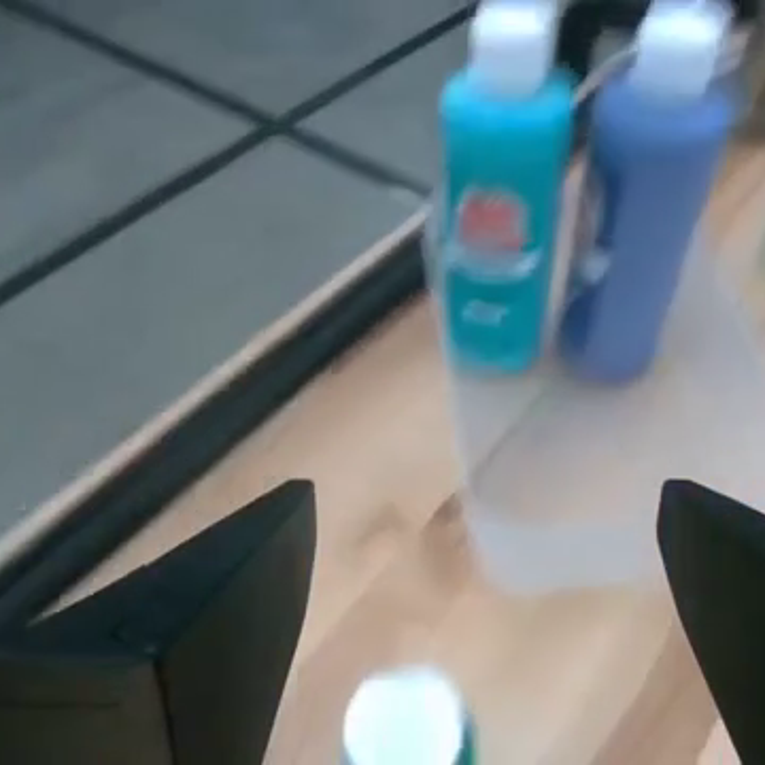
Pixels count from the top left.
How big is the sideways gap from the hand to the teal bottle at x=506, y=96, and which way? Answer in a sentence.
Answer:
The lateral move that lines the hand up with the teal bottle at x=506, y=96 is 1.4 cm right.
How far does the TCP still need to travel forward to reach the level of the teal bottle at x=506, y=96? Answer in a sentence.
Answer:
The axial distance from the jaws to the teal bottle at x=506, y=96 is 17.0 cm.
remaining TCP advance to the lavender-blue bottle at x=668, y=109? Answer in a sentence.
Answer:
The forward distance from the fingertips along the approach axis to the lavender-blue bottle at x=668, y=109 is 16.8 cm.
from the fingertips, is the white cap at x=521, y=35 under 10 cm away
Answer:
No
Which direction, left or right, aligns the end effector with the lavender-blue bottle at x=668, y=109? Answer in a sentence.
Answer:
For alignment with the lavender-blue bottle at x=668, y=109, the direction of travel is right.
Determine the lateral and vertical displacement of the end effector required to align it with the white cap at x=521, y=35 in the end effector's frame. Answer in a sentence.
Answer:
In the end effector's frame, pointing the fingers straight at the white cap at x=521, y=35 calls for a shift of 1.7 cm right and 8.9 cm up.
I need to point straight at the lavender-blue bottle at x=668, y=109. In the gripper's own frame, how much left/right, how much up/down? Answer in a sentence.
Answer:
The alignment correction needed for the lavender-blue bottle at x=668, y=109 in the gripper frame is 7.2 cm right and 6.6 cm up.
